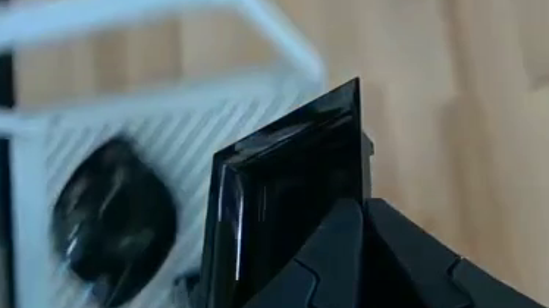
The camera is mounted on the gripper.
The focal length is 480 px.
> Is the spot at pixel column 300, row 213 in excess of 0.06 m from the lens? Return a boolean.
True
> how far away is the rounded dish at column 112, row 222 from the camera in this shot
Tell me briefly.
0.311 m, roughly.
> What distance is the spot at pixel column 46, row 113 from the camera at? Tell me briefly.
Around 0.368 m.
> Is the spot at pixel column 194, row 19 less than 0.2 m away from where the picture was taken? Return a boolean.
False
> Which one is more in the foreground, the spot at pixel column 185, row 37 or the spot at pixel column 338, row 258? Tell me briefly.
The nearer one is the spot at pixel column 338, row 258.
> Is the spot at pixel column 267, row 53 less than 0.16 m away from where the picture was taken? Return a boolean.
False
